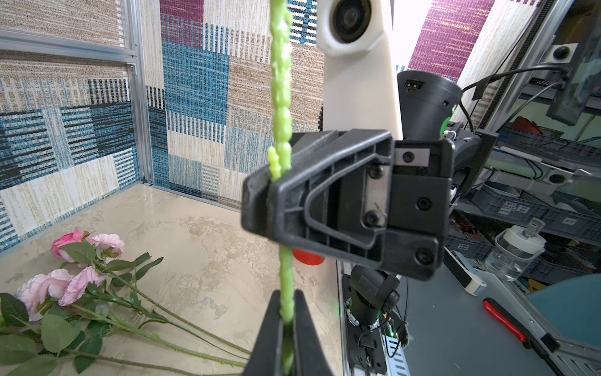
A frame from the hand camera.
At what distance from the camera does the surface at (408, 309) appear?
51.9 centimeters from the camera.
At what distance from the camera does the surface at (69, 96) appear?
52.5 centimeters from the camera.
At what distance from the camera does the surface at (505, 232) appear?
68.8 centimeters from the camera.
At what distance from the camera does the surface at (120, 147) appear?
69.1 centimeters from the camera.
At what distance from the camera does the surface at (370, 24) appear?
11.7 centimeters from the camera.
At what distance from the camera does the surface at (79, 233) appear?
41.8 centimeters from the camera.
